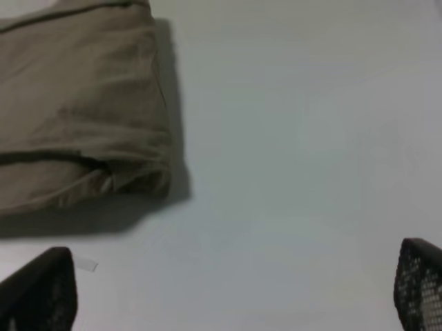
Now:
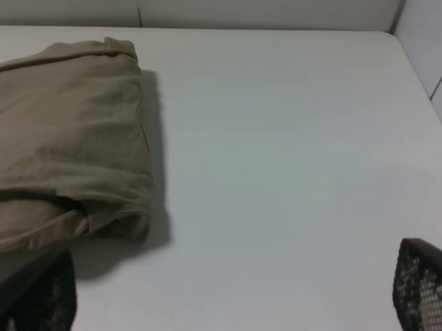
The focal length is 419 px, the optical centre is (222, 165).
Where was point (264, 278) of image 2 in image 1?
[280, 230]
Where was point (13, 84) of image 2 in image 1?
[28, 41]
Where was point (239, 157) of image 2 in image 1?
[255, 110]
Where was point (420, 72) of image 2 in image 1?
out of view
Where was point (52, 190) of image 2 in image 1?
[77, 151]
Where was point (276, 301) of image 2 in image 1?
[292, 251]
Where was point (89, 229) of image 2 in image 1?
[113, 187]
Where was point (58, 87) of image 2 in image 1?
[73, 43]
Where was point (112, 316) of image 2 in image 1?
[140, 266]
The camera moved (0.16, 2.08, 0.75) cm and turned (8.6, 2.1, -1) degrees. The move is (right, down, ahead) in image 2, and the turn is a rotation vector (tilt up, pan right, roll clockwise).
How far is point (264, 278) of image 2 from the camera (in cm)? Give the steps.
In image 1: (280, 230)
Lens distortion: small
Without the rotation = (280, 230) rotated by (-8.6, -2.1, 1) degrees = (264, 297)
Disparity in y = 297 − 278 = 19 px
Pixels from centre = 297 − 165 = 132 px
Depth = (focal length × move down − pixels from centre × move ahead) / disparity = (419 × 2.08 − 132 × 0.75) / 19 = (871.52 − 99) / 19 = 772.52 / 19 = 40.7 cm
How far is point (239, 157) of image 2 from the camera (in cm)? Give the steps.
In image 1: (255, 110)
Lens distortion: small
Without the rotation = (255, 110) rotated by (-8.6, -2.1, 1) degrees = (240, 174)
Disparity in y = 174 − 157 = 17 px
Pixels from centre = 174 − 165 = 9 px
Depth = (focal length × move down − pixels from centre × move ahead) / disparity = (419 × 2.08 − 9 × 0.75) / 17 = (871.52 − 6.75) / 17 = 864.77 / 17 = 50.9 cm
